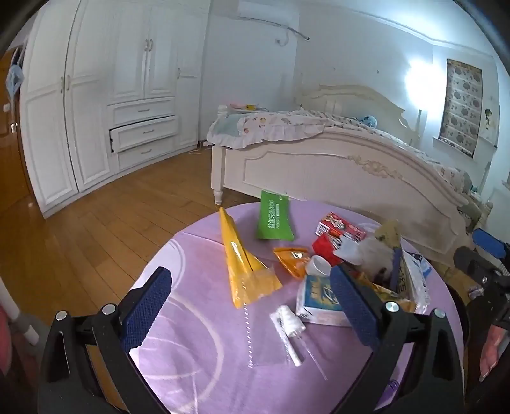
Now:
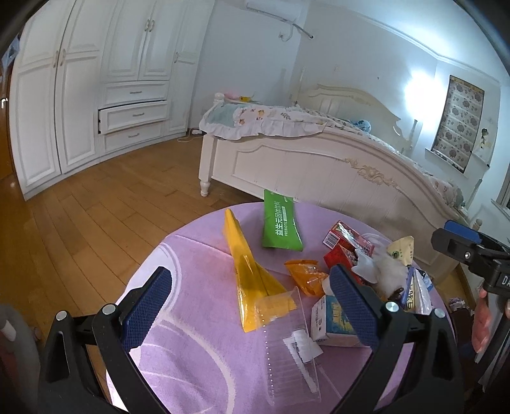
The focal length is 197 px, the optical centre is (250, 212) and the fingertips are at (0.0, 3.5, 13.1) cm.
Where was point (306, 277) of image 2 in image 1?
[293, 262]
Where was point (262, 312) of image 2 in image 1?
[250, 291]
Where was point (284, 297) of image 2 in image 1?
[270, 279]
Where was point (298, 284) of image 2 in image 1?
[287, 269]
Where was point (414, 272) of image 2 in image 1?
[403, 254]
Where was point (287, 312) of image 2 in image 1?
[273, 291]
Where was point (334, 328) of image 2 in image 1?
[312, 303]
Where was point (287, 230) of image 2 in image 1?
[279, 224]
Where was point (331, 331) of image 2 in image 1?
[309, 306]
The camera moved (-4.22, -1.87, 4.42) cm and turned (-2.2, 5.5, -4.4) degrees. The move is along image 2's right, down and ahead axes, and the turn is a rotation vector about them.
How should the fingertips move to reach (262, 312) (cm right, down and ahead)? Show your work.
Match in image 1: (250, 291)
Lens distortion: small
Corrected for the turn = (250, 291) rotated by (2.2, -5.5, 4.4) degrees = (225, 282)
Disparity in x = 225 - 262 = -37 px
Pixels from centre = 225 - 250 = -25 px
Depth = (focal length · move right - pixels from centre · move ahead) / disparity = (197 · (-4.22) - (-25) · 4.42) / (-37) = (-831.34 - (-110.5)) / (-37) = -720.84 / (-37) = 19.5 cm
Right of the camera ≈ 1.3 cm
Down from the camera ≈ 10.9 cm
From the fingertips = (right, down, depth) - fingertips = (1.3, 10.9, 19.5) - (0.0, 3.5, 13.1) = (1.3, 7.4, 6.4) cm
Would the fingertips close on that exact spot? no
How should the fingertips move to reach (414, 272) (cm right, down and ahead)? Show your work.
Match in image 1: (403, 254)
Lens distortion: too large to triangulate
Estimated depth ≈ 20.5 cm
Right of the camera ≈ 24.3 cm
Down from the camera ≈ 8.8 cm
From the fingertips = (right, down, depth) - fingertips = (24.3, 8.8, 20.5) - (0.0, 3.5, 13.1) = (24.3, 5.3, 7.4) cm
Would the fingertips close on that exact spot? no
